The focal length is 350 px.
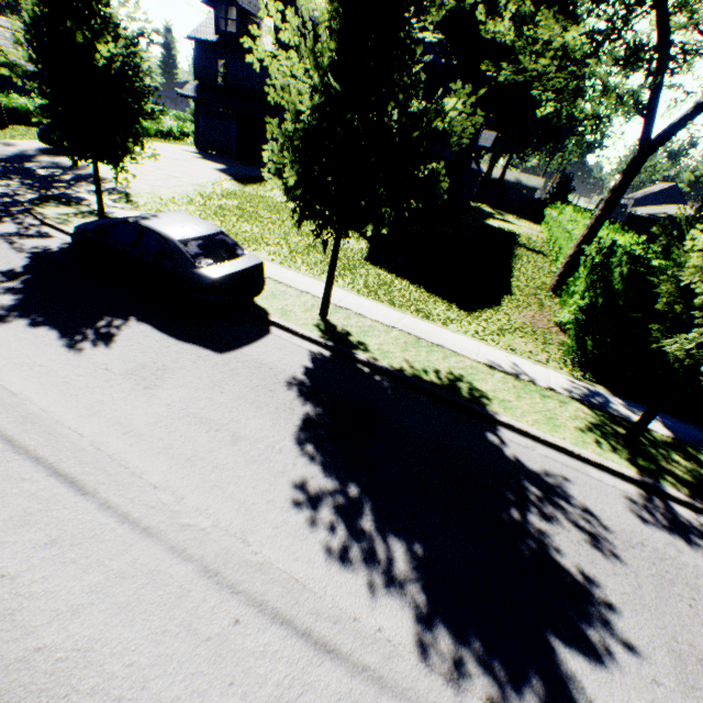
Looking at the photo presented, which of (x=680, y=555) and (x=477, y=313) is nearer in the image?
(x=680, y=555)

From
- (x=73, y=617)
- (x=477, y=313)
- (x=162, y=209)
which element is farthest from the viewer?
(x=162, y=209)

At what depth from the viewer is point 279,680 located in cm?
296

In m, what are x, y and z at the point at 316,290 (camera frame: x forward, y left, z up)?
(10.37, 1.02, 1.80)

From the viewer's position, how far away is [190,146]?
2859 cm

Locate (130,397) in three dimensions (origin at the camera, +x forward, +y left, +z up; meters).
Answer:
(5.32, 3.35, -0.69)

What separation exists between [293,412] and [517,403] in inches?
186

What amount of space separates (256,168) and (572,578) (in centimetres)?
2820

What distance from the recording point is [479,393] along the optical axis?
7.39 m

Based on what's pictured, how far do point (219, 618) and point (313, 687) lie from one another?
3.30ft

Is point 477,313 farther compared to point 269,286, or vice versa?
point 477,313

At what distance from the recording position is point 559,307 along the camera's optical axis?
1277 centimetres

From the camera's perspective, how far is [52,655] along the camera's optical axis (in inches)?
110

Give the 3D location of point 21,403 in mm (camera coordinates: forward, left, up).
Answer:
(4789, 4497, -711)

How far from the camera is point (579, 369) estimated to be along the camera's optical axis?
978 cm

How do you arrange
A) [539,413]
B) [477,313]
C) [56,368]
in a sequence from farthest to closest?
[477,313] → [539,413] → [56,368]

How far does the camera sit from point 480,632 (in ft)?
11.8

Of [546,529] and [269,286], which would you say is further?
[269,286]

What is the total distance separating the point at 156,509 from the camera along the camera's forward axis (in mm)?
3967

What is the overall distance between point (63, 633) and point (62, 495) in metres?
1.44

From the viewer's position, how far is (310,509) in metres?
4.38

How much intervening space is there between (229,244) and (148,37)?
6650 mm

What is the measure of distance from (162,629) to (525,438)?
612 centimetres
